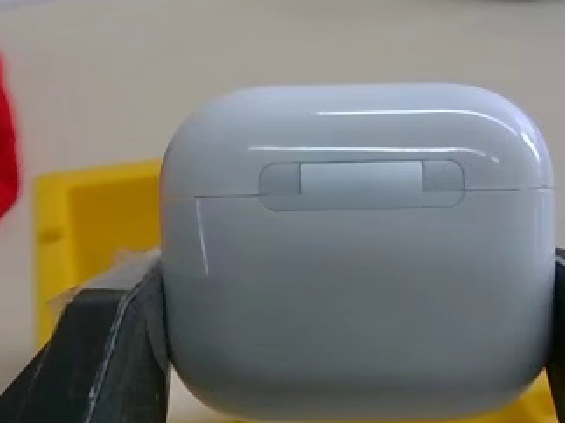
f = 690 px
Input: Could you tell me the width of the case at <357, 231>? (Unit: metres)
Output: 0.050 meters
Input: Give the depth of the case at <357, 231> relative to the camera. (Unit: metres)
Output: 0.086 meters
